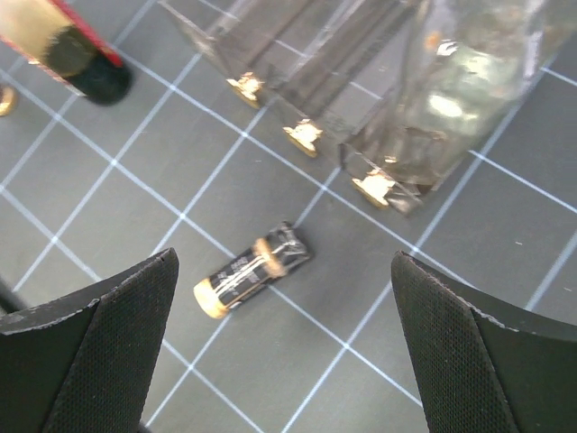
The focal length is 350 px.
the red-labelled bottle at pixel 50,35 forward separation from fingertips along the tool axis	24 cm
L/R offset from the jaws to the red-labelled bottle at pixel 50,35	21 cm to the left
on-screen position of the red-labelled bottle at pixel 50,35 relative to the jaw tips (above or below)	above
